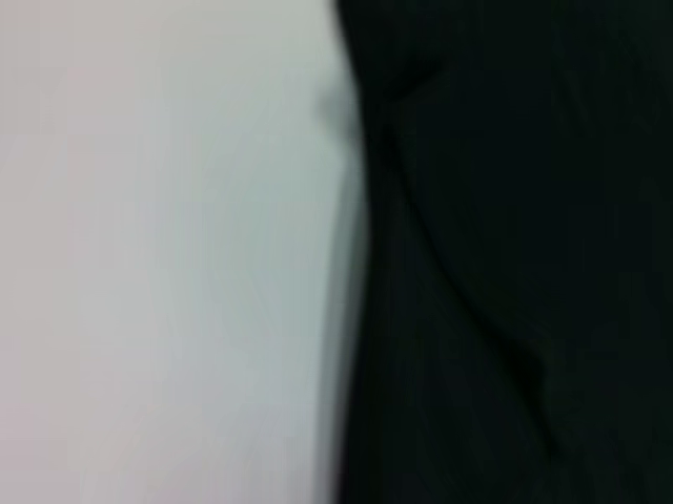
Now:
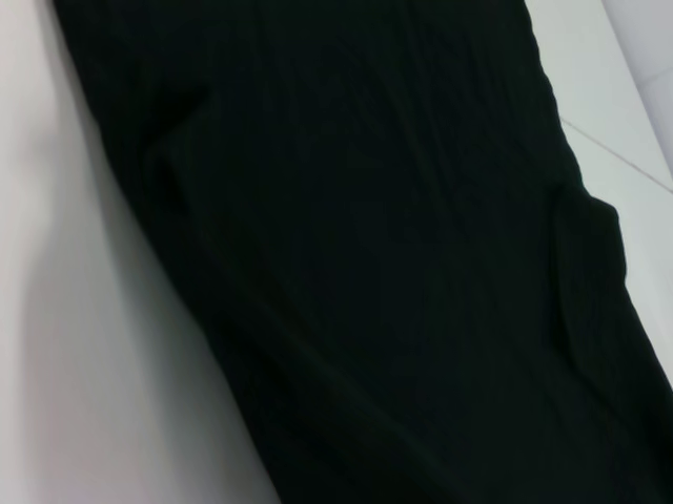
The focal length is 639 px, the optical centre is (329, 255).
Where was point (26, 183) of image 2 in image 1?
[317, 118]
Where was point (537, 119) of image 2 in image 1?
out of view
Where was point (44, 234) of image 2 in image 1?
[327, 157]
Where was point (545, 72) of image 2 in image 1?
out of view
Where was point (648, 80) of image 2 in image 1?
out of view
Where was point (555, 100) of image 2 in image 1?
out of view
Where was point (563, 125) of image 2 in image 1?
out of view
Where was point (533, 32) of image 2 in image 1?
out of view
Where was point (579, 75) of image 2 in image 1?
out of view
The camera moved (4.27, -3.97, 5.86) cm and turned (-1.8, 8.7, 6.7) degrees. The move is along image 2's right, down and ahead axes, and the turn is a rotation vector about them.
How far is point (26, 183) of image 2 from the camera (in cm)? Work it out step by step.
Match in image 1: (317, 118)
Lens distortion: small
Corrected for the turn = (317, 118) rotated by (1.8, -8.7, -6.7) degrees = (201, 103)
Shift in x = 201 - 26 = 175 px
Pixels from centre = 201 - 329 = -128 px
Depth = (focal length · move right - pixels from centre · move ahead) / shift = (639 · 4.27 - (-128) · 5.86) / 175 = (2728.53 - (-750.08)) / 175 = 3478.61 / 175 = 19.9 cm
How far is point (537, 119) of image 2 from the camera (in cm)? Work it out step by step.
Match in image 1: out of view, so can't triangulate
Estimated depth ≈ 56.6 cm
